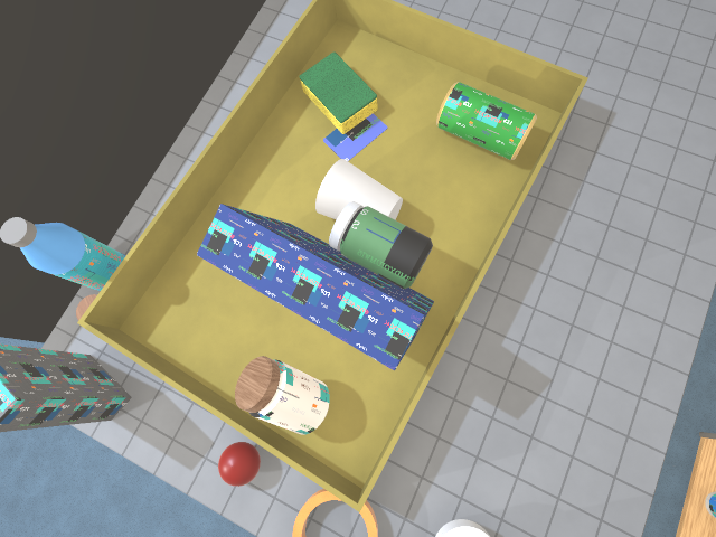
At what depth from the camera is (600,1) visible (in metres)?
0.693

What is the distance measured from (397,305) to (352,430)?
0.763 ft

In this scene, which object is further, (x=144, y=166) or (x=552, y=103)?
(x=144, y=166)

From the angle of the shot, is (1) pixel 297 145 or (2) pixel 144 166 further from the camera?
(2) pixel 144 166

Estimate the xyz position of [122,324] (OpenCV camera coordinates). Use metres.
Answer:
(-0.326, 0.078, 0.600)

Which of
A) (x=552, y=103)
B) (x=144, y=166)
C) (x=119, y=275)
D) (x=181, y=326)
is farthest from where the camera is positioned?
(x=144, y=166)

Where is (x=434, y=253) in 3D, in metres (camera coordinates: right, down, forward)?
(0.105, -0.021, 0.596)

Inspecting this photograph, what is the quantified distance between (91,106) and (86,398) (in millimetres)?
577

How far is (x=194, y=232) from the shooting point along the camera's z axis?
63.1cm

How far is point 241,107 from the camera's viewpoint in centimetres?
60.2

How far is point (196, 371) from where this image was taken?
0.575 m

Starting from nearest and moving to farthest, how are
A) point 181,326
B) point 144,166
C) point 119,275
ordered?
1. point 119,275
2. point 181,326
3. point 144,166

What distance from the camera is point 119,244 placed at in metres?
0.637

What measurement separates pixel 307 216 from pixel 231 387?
0.836 feet

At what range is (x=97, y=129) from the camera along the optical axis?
836mm

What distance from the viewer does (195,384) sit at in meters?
0.547

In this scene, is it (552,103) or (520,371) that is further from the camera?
(552,103)

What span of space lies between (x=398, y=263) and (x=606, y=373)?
11.96 inches

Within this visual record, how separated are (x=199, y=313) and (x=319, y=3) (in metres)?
0.488

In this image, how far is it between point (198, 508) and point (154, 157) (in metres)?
1.015

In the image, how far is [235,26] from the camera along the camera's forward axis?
3.533 ft

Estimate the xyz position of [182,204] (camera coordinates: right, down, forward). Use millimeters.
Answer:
(-238, -88, 591)

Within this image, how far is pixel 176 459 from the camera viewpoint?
550 millimetres
